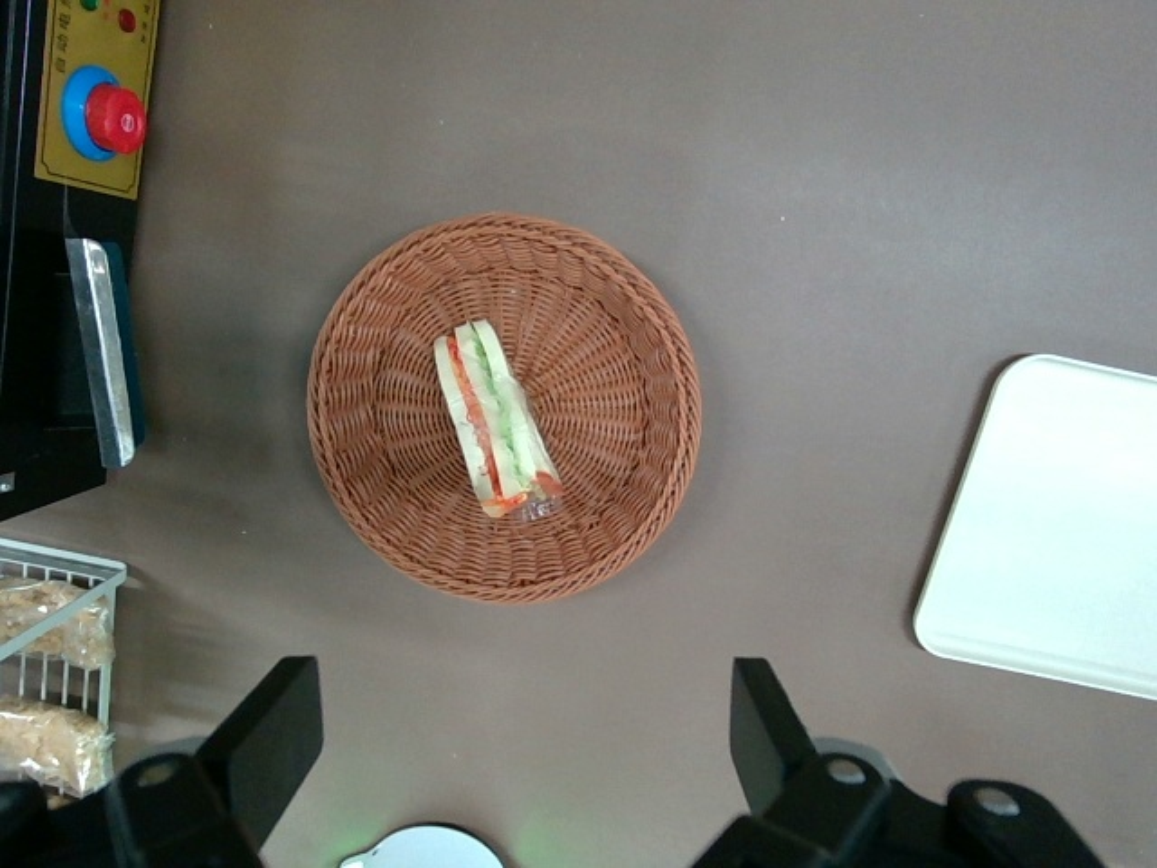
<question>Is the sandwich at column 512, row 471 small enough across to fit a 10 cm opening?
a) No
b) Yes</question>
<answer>b</answer>
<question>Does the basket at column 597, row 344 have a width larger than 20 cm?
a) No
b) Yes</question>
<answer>b</answer>
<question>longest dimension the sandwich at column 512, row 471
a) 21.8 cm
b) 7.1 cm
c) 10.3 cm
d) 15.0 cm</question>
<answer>d</answer>
